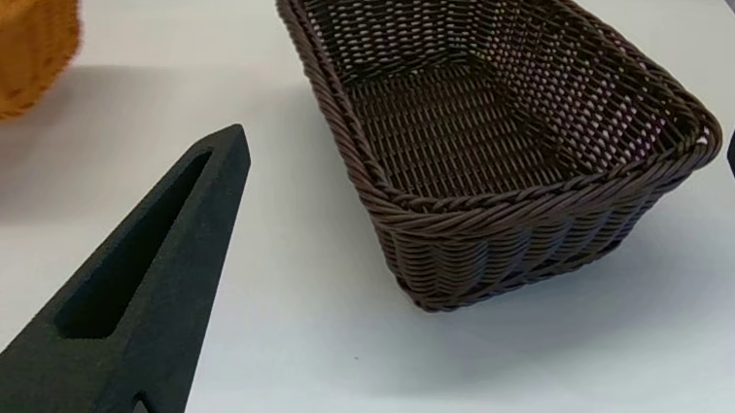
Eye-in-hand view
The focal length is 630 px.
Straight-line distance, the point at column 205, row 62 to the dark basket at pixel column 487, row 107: 26.2 centimetres.
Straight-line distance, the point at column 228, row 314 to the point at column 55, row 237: 13.8 centimetres.
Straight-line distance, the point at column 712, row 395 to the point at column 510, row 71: 28.6 centimetres.
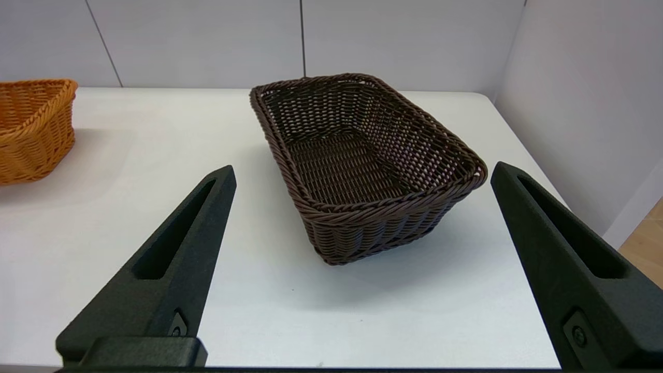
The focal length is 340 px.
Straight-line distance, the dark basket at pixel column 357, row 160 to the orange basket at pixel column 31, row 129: 41.7 centimetres.
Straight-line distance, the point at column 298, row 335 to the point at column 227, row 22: 56.8 centimetres.
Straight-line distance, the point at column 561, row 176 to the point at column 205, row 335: 51.2 centimetres.
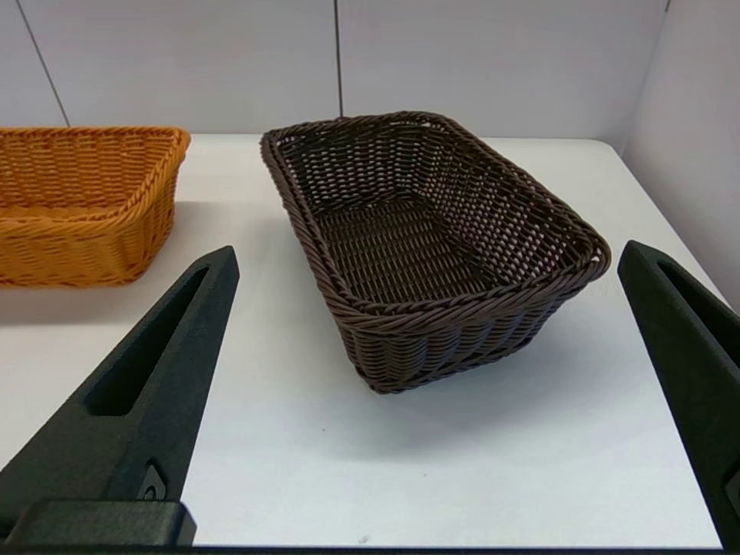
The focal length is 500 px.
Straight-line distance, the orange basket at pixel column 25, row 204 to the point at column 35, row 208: 1.3 centimetres.
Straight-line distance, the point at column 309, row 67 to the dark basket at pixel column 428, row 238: 31.2 centimetres.
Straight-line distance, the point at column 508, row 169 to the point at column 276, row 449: 28.2 centimetres.
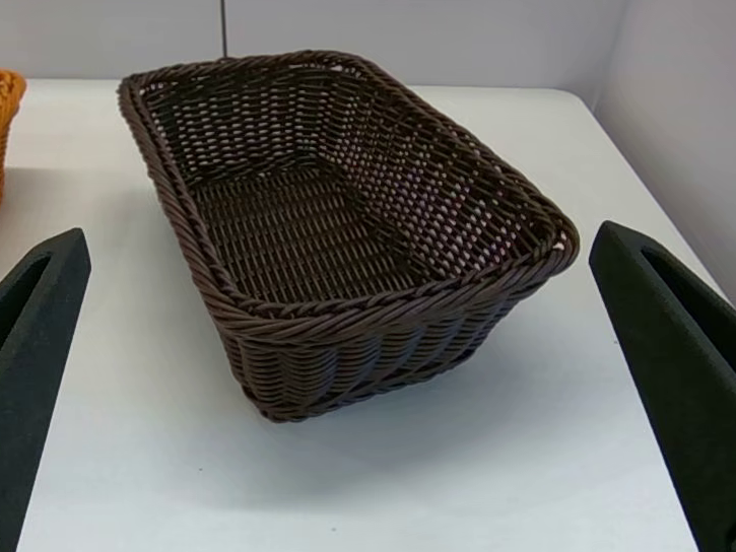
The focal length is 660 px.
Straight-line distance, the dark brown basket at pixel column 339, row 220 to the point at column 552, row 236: 19.1 centimetres.
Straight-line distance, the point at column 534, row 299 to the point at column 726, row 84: 24.4 centimetres.
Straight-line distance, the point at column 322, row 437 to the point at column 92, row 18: 51.5 centimetres.
